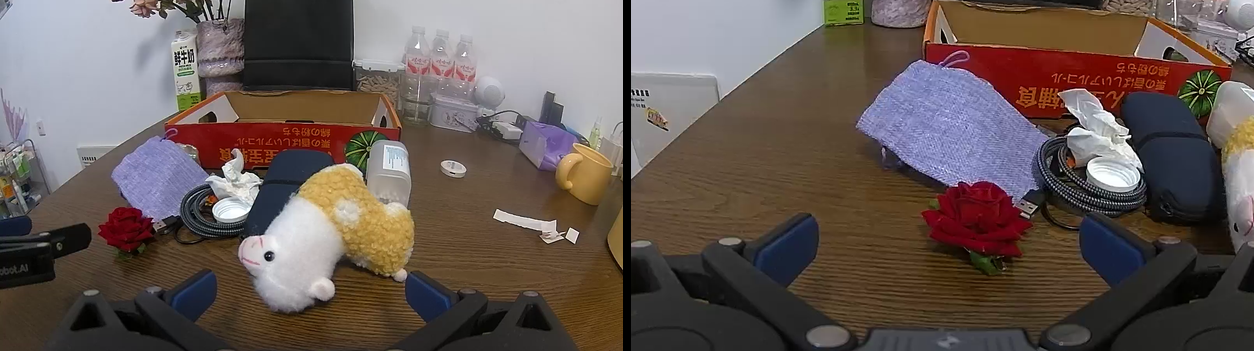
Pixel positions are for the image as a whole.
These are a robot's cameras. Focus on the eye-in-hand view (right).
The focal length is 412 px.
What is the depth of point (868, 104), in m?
0.42
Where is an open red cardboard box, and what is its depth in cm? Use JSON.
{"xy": [1063, 71], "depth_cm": 37.2}
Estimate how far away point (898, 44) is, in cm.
61.7
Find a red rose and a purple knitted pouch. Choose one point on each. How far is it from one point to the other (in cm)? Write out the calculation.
Red rose: pixel (977, 223), depth ≈ 22.1 cm
Purple knitted pouch: pixel (952, 126), depth ≈ 30.5 cm
Gap in the image plane ≈ 5.2 cm
Depth gap = 30.5 - 22.1 = 8.4 cm
Straight-line distance = sqrt(gap in the image plane^2 + depth gap^2) = sqrt(5.2^2 + 8.4^2) = 9.9 cm
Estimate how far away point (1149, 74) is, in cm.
37.0
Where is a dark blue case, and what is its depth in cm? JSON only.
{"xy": [1172, 149], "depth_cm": 28.1}
